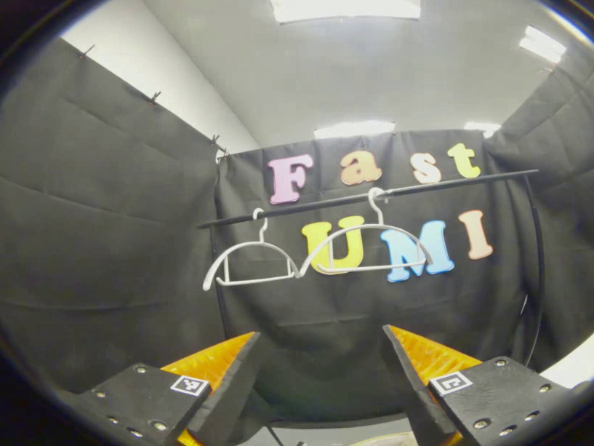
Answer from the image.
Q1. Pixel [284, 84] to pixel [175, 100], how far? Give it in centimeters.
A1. around 122.9 cm

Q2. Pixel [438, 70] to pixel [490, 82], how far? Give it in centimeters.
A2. around 67.1 cm

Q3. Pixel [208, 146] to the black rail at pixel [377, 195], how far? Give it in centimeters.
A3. around 138.5 cm

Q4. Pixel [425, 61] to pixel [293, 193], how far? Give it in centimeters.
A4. around 199.0 cm

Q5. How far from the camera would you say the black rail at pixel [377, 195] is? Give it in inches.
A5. around 20.3 in

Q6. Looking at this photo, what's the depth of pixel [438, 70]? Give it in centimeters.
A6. around 151.8 cm

